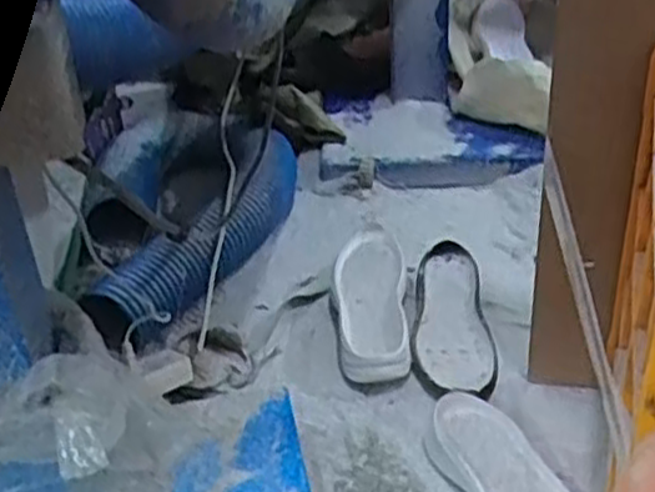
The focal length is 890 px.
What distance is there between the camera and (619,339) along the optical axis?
93.4 centimetres

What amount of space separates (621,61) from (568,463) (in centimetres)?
43.9

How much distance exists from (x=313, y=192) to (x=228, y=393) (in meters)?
0.462

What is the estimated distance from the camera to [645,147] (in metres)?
0.907

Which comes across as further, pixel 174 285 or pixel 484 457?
pixel 174 285

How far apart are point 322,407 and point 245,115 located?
1.905 feet

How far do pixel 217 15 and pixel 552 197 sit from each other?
1.219 feet

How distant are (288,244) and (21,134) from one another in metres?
0.821

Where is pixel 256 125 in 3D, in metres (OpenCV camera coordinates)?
(-0.112, -0.190, 1.410)

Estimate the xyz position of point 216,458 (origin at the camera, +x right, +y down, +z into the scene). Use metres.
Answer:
(-0.121, 0.232, 0.976)

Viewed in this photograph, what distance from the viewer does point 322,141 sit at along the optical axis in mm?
1511

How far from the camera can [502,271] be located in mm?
1293

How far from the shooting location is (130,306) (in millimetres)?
1150

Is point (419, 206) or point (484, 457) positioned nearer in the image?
point (484, 457)

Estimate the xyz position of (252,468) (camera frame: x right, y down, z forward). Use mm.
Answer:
(-80, 239, 959)

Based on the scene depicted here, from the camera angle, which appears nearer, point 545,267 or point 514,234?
point 545,267

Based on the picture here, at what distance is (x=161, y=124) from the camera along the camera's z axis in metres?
1.510

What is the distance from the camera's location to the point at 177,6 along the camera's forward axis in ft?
2.430

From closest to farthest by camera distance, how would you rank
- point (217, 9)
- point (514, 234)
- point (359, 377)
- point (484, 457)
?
point (217, 9) → point (484, 457) → point (359, 377) → point (514, 234)

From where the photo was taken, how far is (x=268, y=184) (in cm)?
137.5

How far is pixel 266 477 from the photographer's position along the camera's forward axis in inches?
37.27

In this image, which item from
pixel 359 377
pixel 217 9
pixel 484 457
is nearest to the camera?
pixel 217 9

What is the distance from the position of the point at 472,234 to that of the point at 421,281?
156 millimetres
